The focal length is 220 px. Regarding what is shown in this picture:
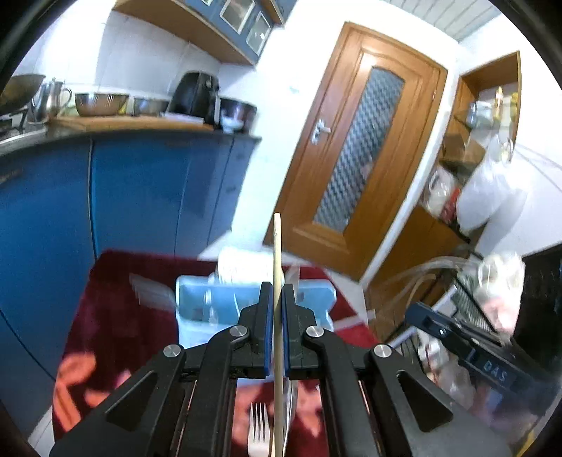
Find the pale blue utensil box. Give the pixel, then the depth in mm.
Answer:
[197,302], 223 mm

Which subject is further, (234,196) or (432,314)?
(234,196)

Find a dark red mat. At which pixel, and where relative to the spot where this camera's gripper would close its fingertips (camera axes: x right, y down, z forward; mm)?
(116, 299), offset (-278, 75, 147)

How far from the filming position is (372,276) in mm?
1572

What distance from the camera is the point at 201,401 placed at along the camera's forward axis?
0.044 metres

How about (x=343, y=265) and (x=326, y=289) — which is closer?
(x=326, y=289)

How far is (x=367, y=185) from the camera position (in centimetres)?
143.4

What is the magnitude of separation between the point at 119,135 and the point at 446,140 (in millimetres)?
1646

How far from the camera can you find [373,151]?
1.344 m

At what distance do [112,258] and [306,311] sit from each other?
0.444m

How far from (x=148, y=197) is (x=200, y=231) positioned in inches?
22.67

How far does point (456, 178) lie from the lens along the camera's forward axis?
3.159ft

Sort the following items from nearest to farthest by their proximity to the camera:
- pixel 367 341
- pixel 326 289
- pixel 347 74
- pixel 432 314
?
pixel 432 314
pixel 326 289
pixel 367 341
pixel 347 74

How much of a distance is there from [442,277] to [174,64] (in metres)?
1.614

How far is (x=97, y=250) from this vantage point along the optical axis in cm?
46.9

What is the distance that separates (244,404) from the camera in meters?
0.215

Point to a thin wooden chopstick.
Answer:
(276,253)

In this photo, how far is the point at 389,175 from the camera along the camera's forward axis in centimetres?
137.1

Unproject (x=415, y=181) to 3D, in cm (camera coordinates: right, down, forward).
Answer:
(99.2, -39.3, 132.8)

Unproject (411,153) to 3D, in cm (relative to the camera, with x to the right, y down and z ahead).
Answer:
(93.8, -58.3, 126.7)
